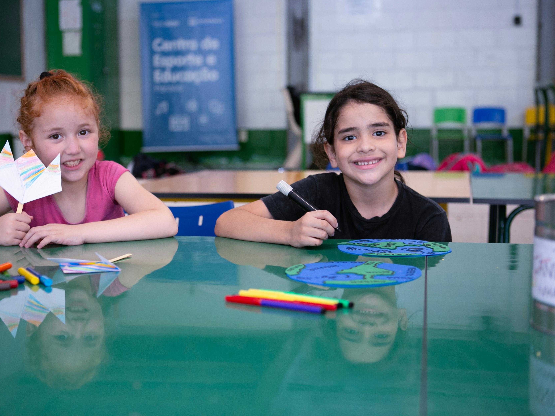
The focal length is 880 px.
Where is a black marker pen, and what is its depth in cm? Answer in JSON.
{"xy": [298, 198], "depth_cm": 163.5}
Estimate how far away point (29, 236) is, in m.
1.524
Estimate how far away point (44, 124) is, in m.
1.870
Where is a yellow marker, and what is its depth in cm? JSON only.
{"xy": [283, 296], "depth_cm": 115.1}
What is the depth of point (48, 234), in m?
1.526
